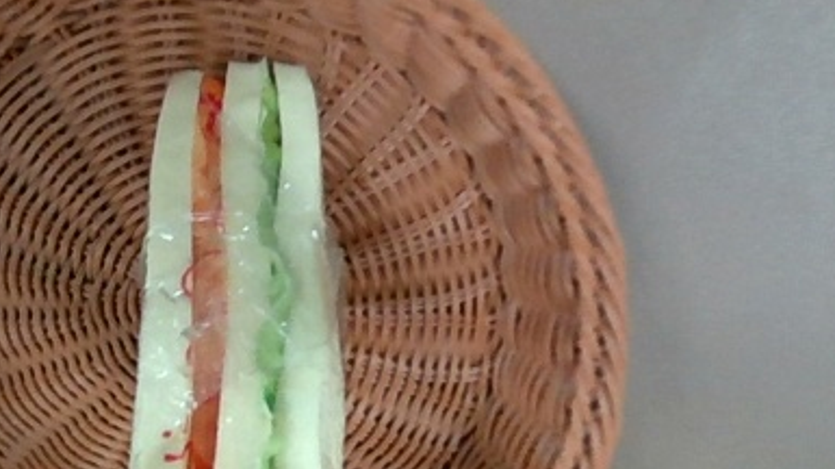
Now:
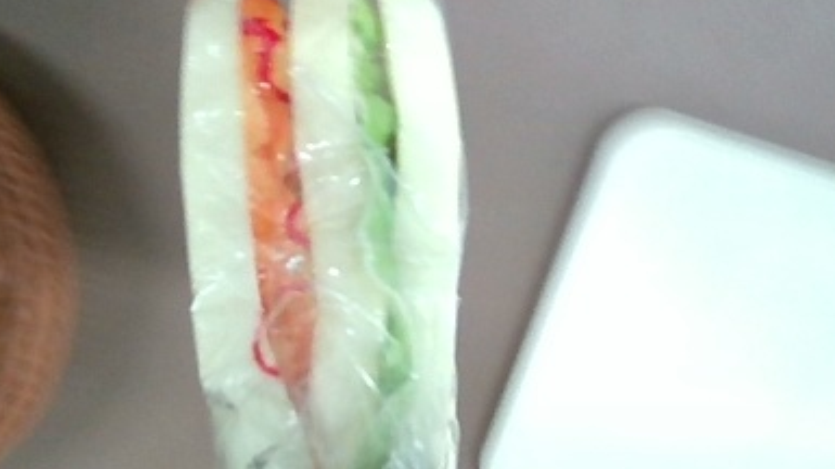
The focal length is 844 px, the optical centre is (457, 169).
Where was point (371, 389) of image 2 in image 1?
moved
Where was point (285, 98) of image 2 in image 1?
moved
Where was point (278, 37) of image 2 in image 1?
moved
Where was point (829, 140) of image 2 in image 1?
out of view
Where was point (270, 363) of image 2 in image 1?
moved
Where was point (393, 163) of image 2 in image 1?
moved
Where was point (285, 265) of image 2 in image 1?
moved
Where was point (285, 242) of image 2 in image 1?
moved
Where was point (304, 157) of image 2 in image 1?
moved
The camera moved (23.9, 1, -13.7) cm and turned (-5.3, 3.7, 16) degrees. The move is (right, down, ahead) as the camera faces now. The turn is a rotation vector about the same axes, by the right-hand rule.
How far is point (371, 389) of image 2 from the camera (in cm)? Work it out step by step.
In image 1: it moved, so can't triangulate
Estimated depth ≈ 11.4 cm
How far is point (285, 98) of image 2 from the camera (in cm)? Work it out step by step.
In image 1: it moved, so can't triangulate
Estimated depth ≈ 12.2 cm
